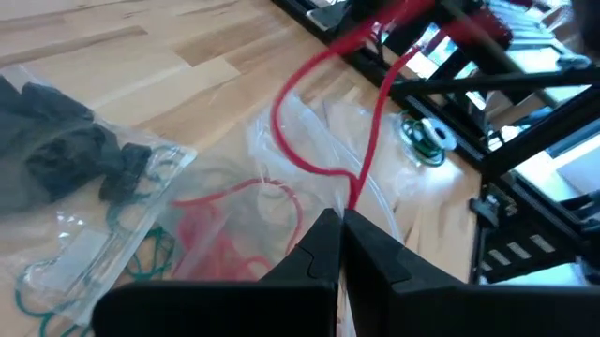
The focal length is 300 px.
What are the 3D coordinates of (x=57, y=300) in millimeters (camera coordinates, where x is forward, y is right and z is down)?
(198, -162, 85)

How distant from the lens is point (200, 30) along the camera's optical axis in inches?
16.98

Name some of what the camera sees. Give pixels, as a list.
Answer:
- red rubber band [323,111]
- clear bag [234,215]

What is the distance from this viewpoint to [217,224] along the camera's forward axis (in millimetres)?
278

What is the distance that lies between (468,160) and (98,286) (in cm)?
57.8

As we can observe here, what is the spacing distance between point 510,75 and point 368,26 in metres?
0.24

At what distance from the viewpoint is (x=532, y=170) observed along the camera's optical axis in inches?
89.33

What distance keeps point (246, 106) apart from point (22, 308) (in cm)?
28.0

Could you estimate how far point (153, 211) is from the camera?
0.26 metres

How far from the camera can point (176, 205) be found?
27.1 centimetres

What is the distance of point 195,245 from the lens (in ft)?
0.85

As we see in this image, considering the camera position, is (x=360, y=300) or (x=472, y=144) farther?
(x=472, y=144)

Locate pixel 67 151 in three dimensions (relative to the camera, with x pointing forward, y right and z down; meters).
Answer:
(0.221, -0.174, -0.015)

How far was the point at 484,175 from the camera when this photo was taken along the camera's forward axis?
55.9 centimetres

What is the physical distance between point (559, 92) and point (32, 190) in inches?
30.01

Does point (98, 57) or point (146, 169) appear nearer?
point (146, 169)

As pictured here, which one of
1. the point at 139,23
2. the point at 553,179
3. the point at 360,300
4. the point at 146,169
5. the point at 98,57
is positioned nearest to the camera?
the point at 360,300

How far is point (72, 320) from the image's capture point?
7.72 inches
